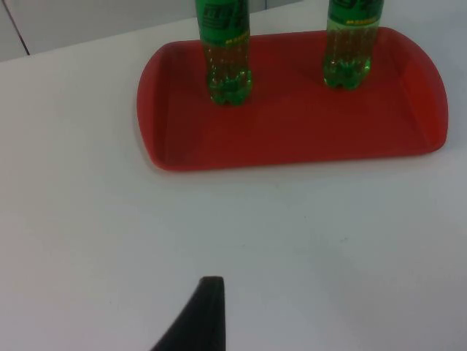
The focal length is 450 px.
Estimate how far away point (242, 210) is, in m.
0.484
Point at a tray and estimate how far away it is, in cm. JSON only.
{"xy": [292, 135], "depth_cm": 54.8}
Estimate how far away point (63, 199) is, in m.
0.505
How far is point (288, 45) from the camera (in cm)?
66.6
